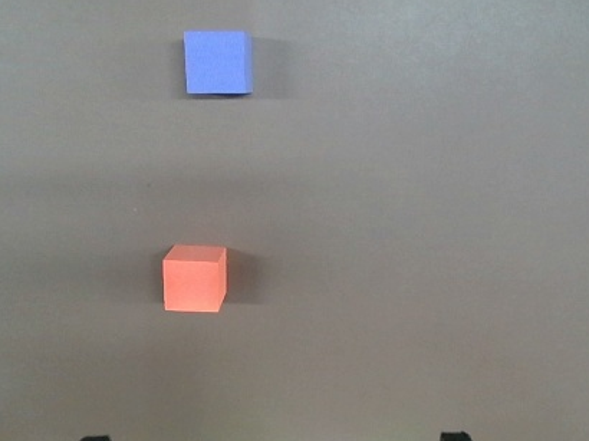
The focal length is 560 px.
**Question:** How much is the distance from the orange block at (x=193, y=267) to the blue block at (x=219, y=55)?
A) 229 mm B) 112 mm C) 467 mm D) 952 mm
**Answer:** A

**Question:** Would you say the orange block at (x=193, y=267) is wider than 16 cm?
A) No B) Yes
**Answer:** A

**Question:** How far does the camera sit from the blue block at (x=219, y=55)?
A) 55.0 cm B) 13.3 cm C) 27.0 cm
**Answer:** A

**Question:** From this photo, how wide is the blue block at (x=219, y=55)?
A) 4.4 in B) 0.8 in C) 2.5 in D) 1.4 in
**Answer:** C

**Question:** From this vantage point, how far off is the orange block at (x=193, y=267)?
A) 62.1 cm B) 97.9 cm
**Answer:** A

